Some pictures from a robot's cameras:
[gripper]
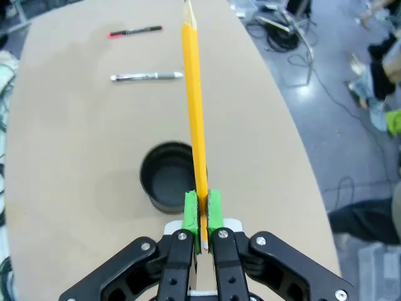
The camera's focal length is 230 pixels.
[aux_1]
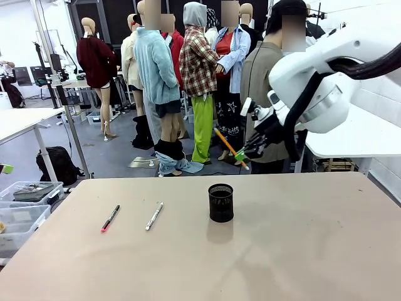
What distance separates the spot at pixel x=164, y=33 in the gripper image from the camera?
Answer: Its depth is about 47.8 cm.
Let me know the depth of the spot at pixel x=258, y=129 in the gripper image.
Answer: Maybe 41.6 cm.
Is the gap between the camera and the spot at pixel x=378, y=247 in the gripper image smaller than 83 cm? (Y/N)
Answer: N
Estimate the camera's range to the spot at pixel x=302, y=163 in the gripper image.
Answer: About 40.5 cm.
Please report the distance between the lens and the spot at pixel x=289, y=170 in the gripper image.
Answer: About 39.6 cm from the camera.
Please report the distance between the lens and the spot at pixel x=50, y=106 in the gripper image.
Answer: Roughly 38.1 cm.
